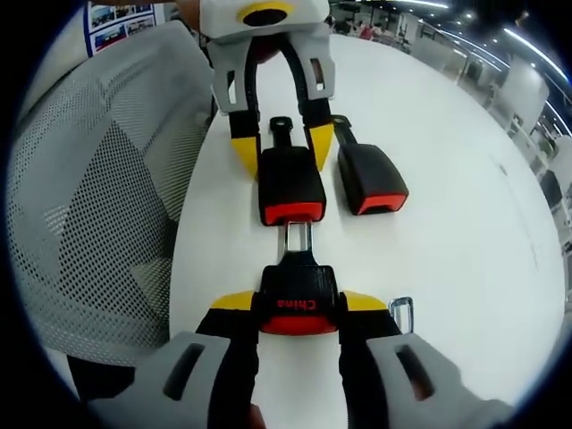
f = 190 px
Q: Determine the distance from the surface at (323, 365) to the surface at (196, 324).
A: 10 centimetres
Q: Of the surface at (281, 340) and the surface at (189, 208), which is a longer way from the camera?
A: the surface at (189, 208)
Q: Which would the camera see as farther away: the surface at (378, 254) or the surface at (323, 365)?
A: the surface at (378, 254)
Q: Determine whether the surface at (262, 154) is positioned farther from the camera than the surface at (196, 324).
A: yes
